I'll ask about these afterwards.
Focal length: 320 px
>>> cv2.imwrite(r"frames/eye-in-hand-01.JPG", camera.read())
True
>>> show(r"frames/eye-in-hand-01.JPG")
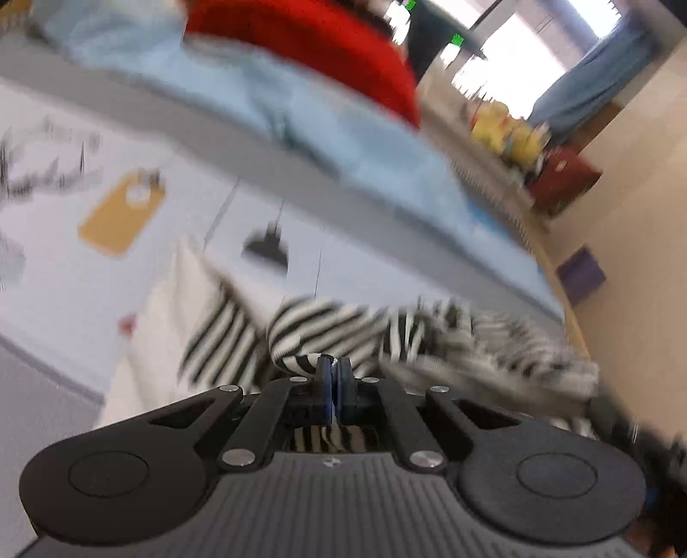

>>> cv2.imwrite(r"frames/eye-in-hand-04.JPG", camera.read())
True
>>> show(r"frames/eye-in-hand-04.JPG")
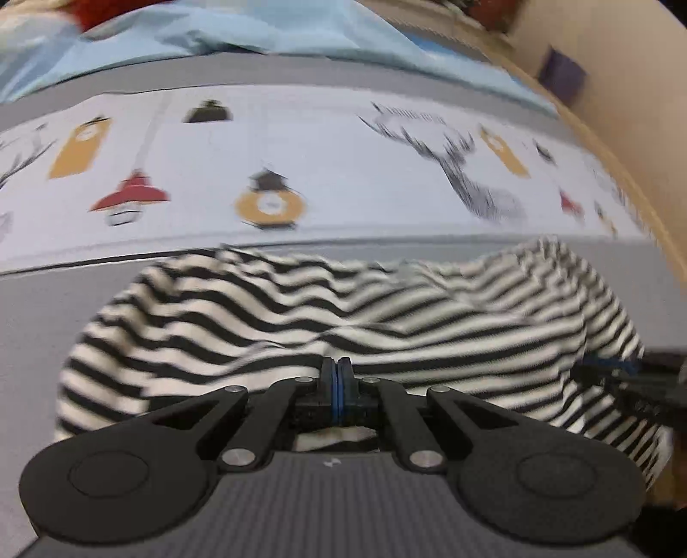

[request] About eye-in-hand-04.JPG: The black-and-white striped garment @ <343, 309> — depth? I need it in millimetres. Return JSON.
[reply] {"result_mm": 203}
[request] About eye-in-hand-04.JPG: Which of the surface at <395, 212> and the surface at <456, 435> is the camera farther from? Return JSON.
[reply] {"result": "surface at <395, 212>"}
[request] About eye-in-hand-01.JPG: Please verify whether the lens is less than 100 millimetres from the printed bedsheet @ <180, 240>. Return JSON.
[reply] {"result": false}
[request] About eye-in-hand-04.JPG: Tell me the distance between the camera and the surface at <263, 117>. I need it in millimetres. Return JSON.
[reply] {"result_mm": 349}
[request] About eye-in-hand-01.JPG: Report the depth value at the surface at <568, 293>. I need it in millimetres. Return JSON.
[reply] {"result_mm": 1156}
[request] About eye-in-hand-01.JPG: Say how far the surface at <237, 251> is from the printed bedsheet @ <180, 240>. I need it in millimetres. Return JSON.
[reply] {"result_mm": 65}
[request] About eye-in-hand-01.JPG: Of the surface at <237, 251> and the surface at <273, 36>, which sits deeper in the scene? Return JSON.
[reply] {"result": "surface at <273, 36>"}
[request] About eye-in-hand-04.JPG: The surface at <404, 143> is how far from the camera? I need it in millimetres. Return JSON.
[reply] {"result_mm": 381}
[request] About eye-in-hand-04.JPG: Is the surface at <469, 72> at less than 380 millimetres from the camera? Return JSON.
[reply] {"result": false}
